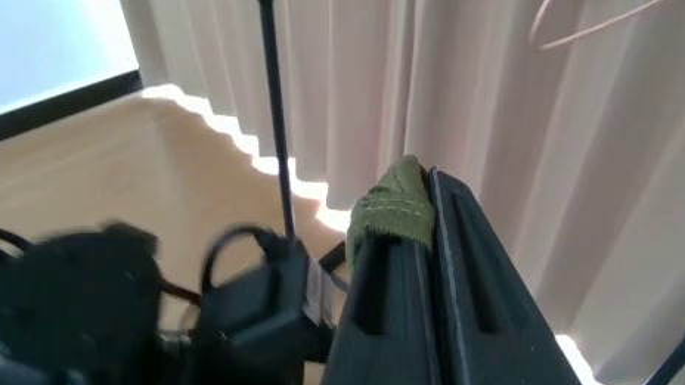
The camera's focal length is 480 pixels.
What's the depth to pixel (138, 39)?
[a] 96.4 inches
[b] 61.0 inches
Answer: [b] 61.0 inches
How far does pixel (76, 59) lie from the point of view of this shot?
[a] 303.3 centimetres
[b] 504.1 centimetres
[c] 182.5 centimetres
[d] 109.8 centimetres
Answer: [c] 182.5 centimetres
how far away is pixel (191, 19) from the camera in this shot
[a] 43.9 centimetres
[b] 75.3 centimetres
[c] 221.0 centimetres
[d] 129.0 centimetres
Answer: [d] 129.0 centimetres
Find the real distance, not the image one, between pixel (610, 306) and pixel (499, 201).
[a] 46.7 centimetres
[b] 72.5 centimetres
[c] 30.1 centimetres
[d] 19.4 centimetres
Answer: [c] 30.1 centimetres
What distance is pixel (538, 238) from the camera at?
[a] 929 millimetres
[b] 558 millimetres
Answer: [a] 929 millimetres
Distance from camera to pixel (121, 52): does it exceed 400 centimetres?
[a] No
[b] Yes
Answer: [a] No
